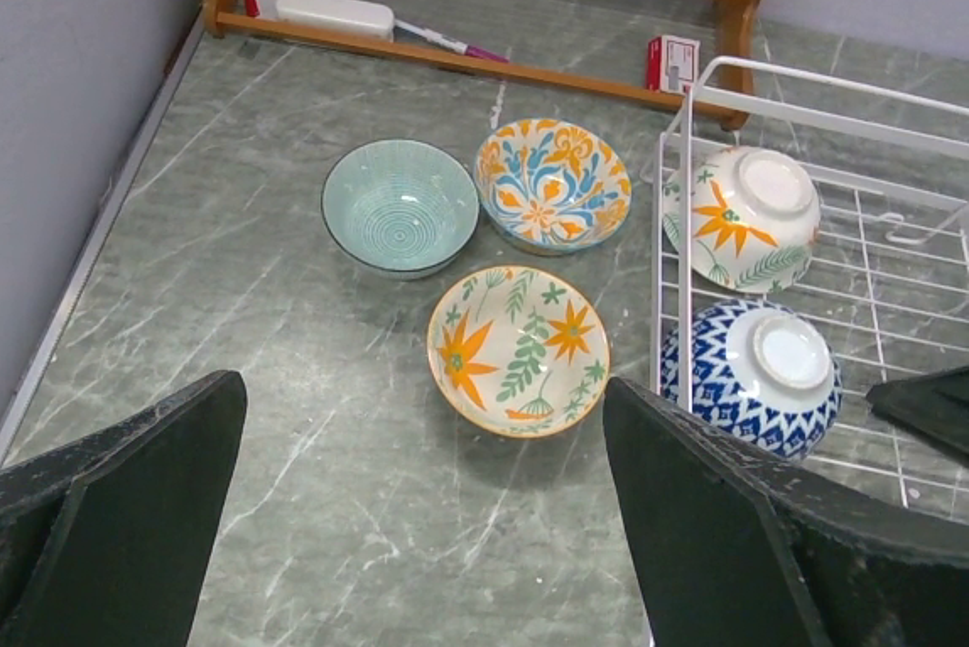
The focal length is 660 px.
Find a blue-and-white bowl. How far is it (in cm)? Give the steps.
Position in the image: (763, 367)
Edges: (695, 342), (839, 407)
Size in the image = sqrt((839 - 695)**2 + (407 - 342)**2) = 158 px
Real size ~ 9.3 cm
Distance = focal length * real size / size in the image = 660 * 9.3 / 158 = 38.8 cm
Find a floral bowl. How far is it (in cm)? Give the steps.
Position in the image: (753, 196)
Edges: (692, 220), (819, 220)
Size in the image = 819 - 692 = 127 px
Real size ~ 8.6 cm
Distance = focal length * real size / size in the image = 660 * 8.6 / 127 = 44.7 cm
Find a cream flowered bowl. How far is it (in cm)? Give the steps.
Position in the image: (517, 340)
Edges: (427, 353), (608, 353)
Size in the image = 608 - 427 = 181 px
Real size ~ 12.0 cm
Distance = focal length * real size / size in the image = 660 * 12.0 / 181 = 43.8 cm
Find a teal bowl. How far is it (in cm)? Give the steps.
Position in the image: (400, 198)
Edges: (342, 159), (458, 252)
Size in the image = sqrt((458 - 342)**2 + (252 - 159)**2) = 149 px
Real size ~ 10.9 cm
Distance = focal length * real size / size in the image = 660 * 10.9 / 149 = 48.3 cm
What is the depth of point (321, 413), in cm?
45.5
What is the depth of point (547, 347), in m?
0.477
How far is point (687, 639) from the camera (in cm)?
9.9
